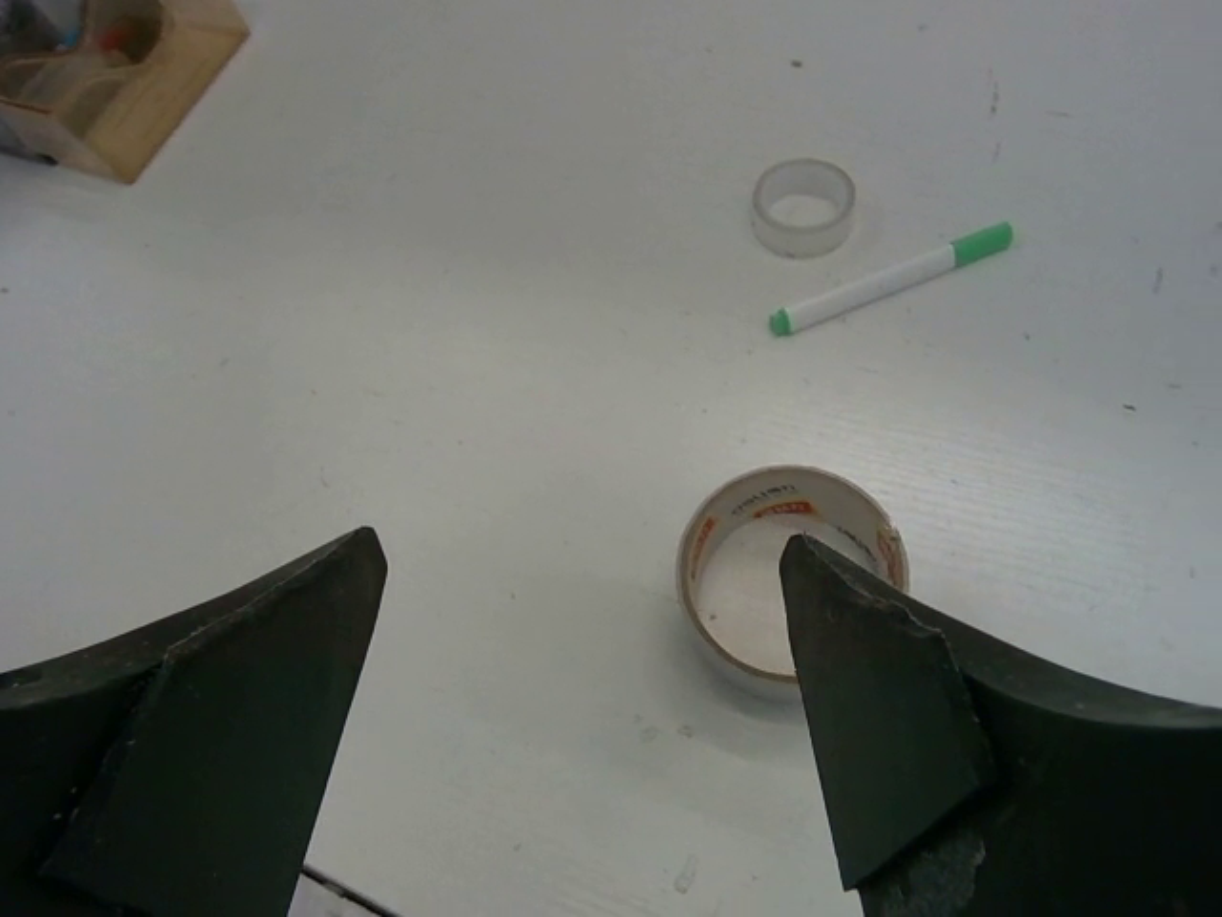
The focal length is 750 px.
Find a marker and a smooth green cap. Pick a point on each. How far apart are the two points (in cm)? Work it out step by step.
Marker: pixel (791, 319), depth ≈ 35.9 cm
Smooth green cap: pixel (990, 239), depth ≈ 35.6 cm
Difference across the image ≈ 10.3 cm
Depth difference = 35.9 - 35.6 = 0.3 cm
Total distance = √(difference across the image² + depth difference²) = √(10.3² + 0.3²) = 10.3 cm
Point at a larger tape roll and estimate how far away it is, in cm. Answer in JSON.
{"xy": [732, 543], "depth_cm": 32.9}
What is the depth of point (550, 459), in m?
0.363
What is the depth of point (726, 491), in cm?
29.3
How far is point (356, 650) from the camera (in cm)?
13.8
